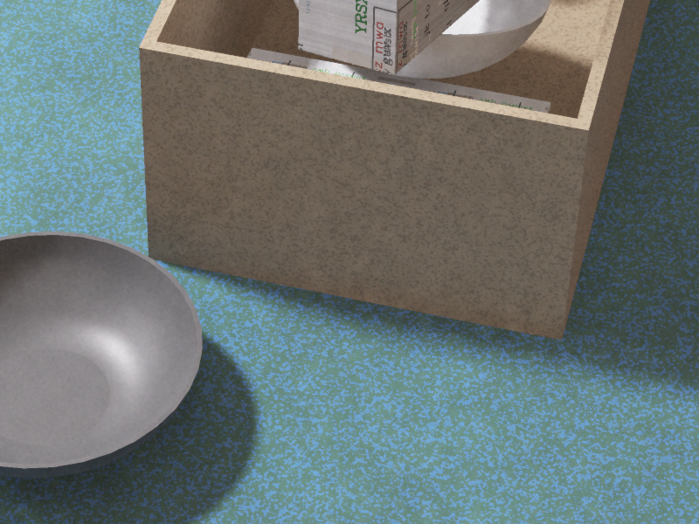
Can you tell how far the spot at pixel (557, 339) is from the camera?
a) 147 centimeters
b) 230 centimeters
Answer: a) 147 centimeters
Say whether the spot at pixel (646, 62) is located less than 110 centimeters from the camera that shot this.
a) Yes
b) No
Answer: b) No
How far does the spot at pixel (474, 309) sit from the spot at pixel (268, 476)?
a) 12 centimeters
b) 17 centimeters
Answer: b) 17 centimeters
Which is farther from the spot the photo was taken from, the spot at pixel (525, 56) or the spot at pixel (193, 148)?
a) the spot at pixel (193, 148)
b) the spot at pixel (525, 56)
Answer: b) the spot at pixel (525, 56)
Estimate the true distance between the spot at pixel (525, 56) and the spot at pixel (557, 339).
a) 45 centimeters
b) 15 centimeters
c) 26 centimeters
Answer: c) 26 centimeters
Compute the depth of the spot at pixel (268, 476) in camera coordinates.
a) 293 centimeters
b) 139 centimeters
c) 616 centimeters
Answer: b) 139 centimeters
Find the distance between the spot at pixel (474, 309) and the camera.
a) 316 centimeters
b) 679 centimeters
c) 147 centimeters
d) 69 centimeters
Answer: c) 147 centimeters
